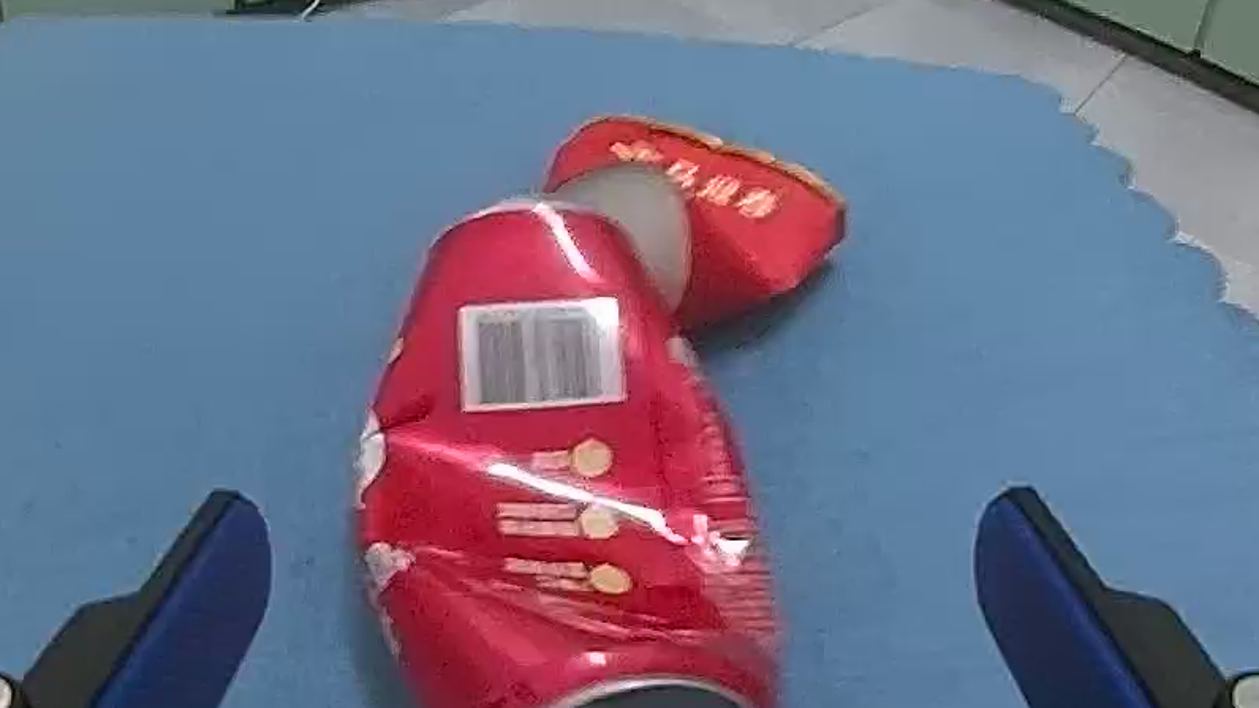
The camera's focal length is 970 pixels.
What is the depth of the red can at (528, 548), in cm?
18.7
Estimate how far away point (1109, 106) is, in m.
1.63
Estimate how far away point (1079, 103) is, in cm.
163.3
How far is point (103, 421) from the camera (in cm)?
22.5
